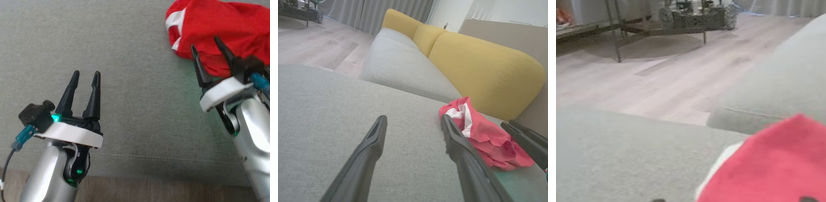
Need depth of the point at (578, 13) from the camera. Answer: 2.63 m
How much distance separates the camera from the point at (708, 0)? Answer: 3.05 m
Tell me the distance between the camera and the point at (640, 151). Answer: 0.37 m
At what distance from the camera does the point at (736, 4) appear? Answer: 4.00 m
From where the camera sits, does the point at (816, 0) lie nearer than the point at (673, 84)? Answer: no
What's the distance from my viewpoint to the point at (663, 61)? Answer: 2.23 m
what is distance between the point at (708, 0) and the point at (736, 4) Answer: 1.05 m
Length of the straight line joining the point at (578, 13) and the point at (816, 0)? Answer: 2.30 m
